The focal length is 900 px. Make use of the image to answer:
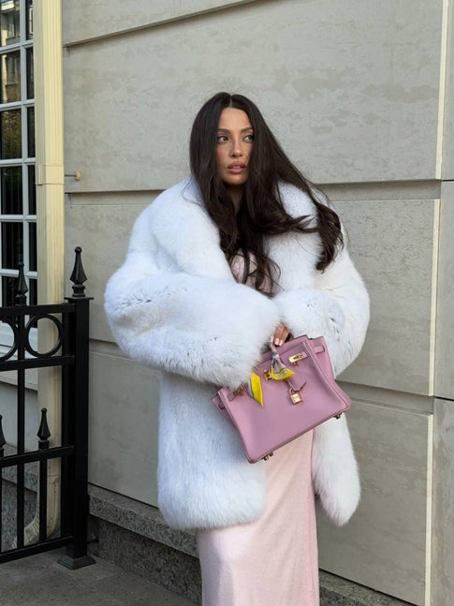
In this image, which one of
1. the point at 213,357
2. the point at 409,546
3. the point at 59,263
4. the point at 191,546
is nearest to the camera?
the point at 213,357

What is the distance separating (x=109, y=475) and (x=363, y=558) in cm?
172

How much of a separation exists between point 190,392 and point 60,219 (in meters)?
2.33

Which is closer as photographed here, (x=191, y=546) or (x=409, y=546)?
(x=409, y=546)

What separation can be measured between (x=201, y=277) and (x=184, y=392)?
0.38m

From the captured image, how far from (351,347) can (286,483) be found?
0.49 metres

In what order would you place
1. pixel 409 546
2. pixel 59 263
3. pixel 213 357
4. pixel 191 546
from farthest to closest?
pixel 59 263, pixel 191 546, pixel 409 546, pixel 213 357

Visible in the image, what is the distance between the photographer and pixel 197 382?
9.33ft

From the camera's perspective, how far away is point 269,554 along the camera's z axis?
111 inches

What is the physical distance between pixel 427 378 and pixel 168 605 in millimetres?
1805

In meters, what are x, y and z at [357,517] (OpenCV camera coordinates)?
(0.51, 0.85, 3.54)

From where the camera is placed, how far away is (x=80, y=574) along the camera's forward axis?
4586mm

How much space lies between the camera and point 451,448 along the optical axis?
3.21m

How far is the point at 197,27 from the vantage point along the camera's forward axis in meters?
4.12

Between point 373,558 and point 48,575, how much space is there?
1867 millimetres

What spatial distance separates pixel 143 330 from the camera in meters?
2.89

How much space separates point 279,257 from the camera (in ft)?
9.52

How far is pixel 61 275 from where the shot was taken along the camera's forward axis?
4.88 meters

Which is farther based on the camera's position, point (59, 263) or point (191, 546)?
point (59, 263)

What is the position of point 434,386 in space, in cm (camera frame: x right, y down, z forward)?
(75, 30, 325)

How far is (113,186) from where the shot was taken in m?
4.64

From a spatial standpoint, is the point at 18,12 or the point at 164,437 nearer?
the point at 164,437

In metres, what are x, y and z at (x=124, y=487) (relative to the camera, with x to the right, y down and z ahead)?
(-0.54, 0.97, 4.71)
